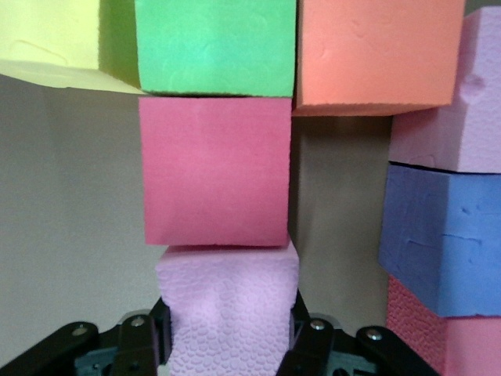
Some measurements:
Q: For a two-finger grasp, how wide is the pink block at column 216, row 153, in millimeters? Digits only.
A: 57
